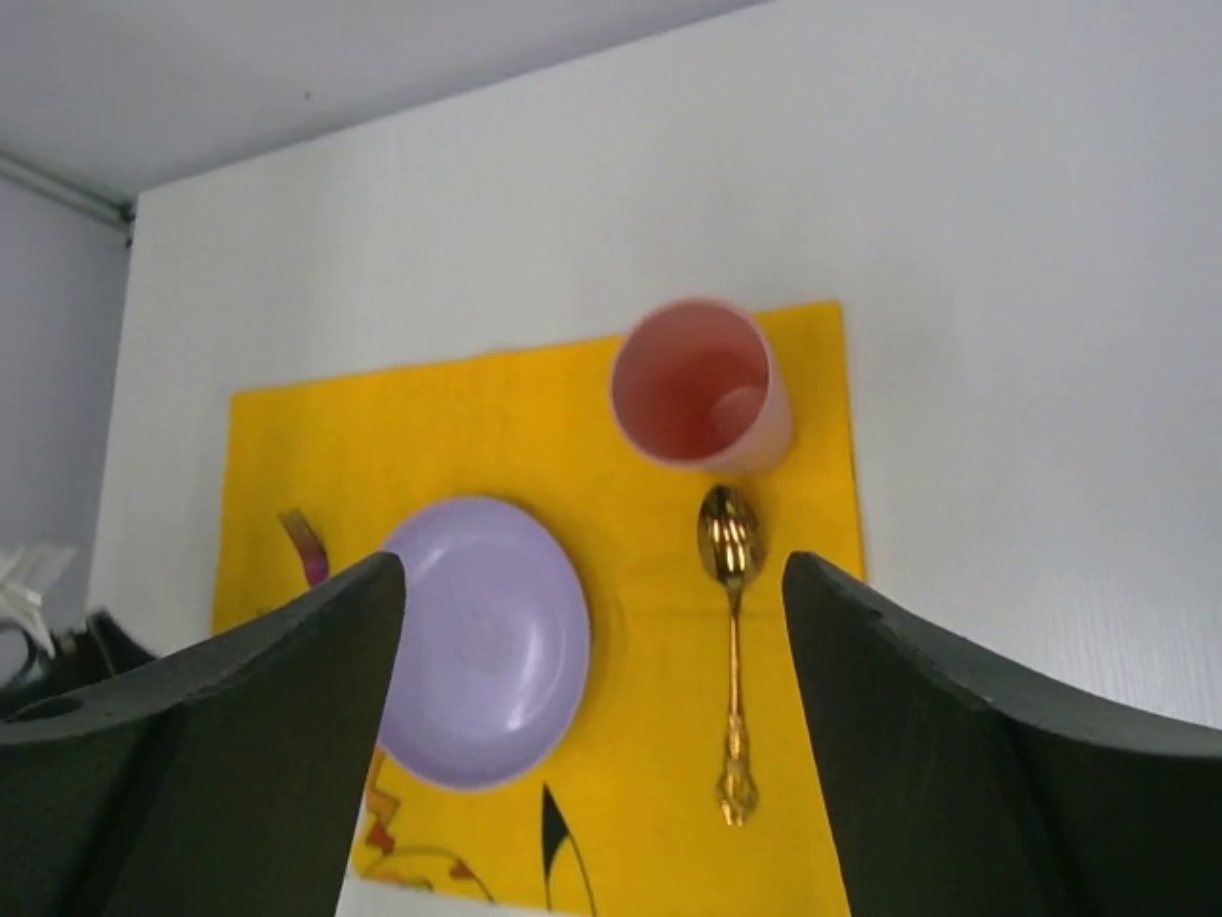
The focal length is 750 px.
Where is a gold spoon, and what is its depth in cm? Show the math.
Position in the image: (728, 526)
Edges: (725, 485), (750, 812)
Size in the image = √((750 - 725)² + (812 - 485)²) = 328 px
Physical size ≈ 19.7 cm
Depth = focal length · physical size / size in the image = 750 · 19.7 / 328 = 45.0 cm
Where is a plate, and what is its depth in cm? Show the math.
Position in the image: (485, 692)
Edges: (483, 788), (489, 500)
Size in the image = √((489 - 483)² + (788 - 500)²) = 288 px
Physical size ≈ 19.5 cm
Depth = focal length · physical size / size in the image = 750 · 19.5 / 288 = 50.8 cm
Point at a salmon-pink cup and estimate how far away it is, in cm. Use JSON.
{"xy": [697, 386], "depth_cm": 45.7}
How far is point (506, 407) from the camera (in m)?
0.566
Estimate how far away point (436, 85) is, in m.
0.641
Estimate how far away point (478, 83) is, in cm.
63.7
